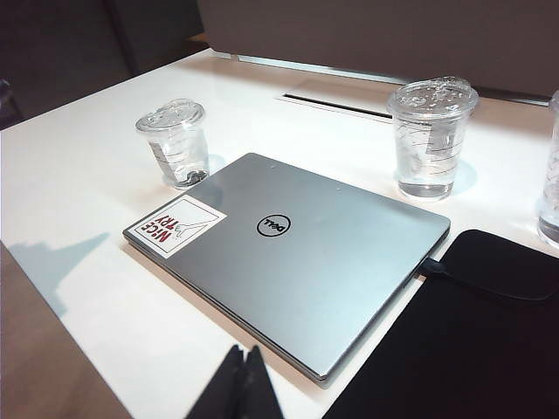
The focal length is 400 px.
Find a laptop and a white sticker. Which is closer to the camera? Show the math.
Laptop: pixel (298, 252), depth ≈ 42.2 cm
White sticker: pixel (183, 220), depth ≈ 49.9 cm
Compare the depths: 42.2 < 49.9
Closer to the camera: laptop
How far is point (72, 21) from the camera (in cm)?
199.3
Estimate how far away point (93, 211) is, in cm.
58.4
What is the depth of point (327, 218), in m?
0.460
